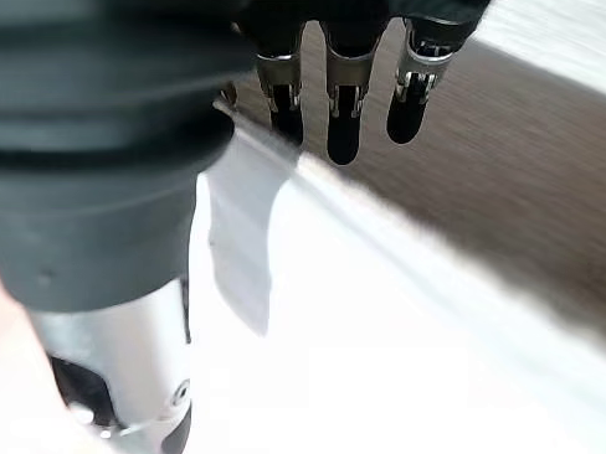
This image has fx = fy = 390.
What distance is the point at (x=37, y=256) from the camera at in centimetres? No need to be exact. Roughly 6 centimetres.
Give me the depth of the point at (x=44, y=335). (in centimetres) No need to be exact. The depth is 7 centimetres.
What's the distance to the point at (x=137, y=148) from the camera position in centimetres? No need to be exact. The depth is 6 centimetres.
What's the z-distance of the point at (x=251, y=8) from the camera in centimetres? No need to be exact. About 9 centimetres from the camera.
